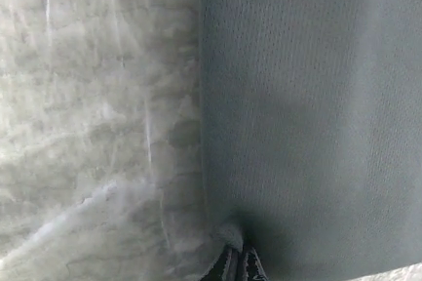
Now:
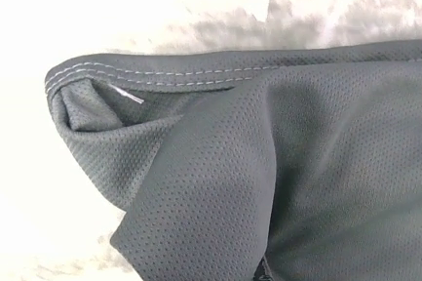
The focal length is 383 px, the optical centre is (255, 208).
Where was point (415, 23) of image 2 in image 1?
out of view
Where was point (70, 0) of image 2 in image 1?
out of view
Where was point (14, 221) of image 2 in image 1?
out of view
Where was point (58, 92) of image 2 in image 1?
out of view
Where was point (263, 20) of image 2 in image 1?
out of view
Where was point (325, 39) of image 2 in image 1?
out of view
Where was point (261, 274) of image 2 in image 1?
on the gripper
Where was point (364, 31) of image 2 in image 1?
out of view
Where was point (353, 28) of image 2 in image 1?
out of view
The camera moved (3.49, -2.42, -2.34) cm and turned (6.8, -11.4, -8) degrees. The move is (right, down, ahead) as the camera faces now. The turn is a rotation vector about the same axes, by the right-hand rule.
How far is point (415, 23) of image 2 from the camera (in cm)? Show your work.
Match in image 1: out of view, so can't triangulate
Estimated depth ≈ 14.0 cm
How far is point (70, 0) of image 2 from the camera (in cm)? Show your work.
Match in image 1: out of view, so can't triangulate
Estimated depth ≈ 11.3 cm
